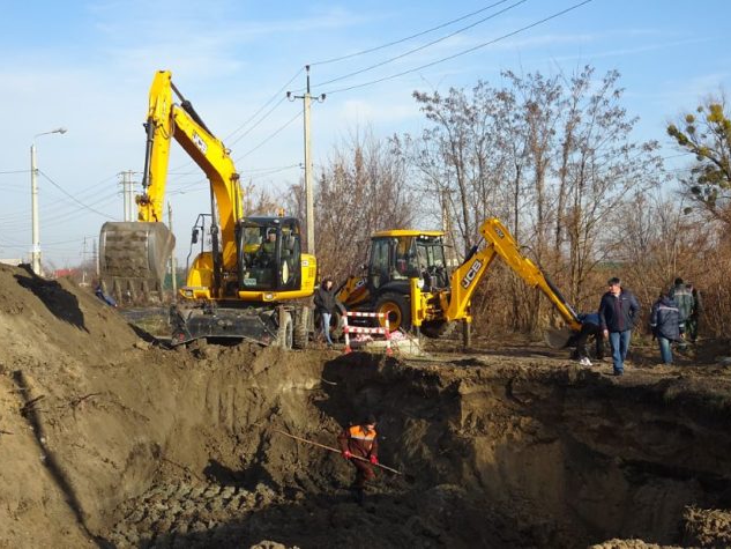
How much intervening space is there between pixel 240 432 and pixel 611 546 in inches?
304

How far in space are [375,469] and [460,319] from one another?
873 centimetres

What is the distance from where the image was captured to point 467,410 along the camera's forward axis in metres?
10.8

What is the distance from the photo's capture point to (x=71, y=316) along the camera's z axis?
532 inches

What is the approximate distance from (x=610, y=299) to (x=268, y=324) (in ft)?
20.1

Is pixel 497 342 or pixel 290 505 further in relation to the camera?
pixel 497 342

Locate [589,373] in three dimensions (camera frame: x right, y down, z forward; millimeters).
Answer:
(2925, 1297, 10322)

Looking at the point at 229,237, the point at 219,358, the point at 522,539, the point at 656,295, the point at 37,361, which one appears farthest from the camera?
the point at 656,295

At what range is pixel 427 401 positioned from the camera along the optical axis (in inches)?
455

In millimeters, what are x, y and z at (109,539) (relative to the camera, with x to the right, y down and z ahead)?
(-2846, 2935, 8771)

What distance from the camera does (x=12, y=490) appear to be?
8.04 meters

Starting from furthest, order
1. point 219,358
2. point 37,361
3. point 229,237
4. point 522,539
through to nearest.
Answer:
point 229,237
point 219,358
point 37,361
point 522,539

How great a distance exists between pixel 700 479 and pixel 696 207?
68.5 feet

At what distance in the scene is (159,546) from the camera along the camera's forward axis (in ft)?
28.4

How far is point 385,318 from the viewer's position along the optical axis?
19391 millimetres

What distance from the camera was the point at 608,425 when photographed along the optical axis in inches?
388

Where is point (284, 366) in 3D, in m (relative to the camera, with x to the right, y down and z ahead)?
(-1.35, 1.54, 13.21)

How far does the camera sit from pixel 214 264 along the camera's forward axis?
15607 millimetres

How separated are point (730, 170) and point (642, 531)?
2412 cm

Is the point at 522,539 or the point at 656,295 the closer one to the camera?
the point at 522,539

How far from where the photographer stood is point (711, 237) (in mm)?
22398

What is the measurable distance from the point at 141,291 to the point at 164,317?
1658cm

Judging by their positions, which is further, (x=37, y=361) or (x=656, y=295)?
(x=656, y=295)
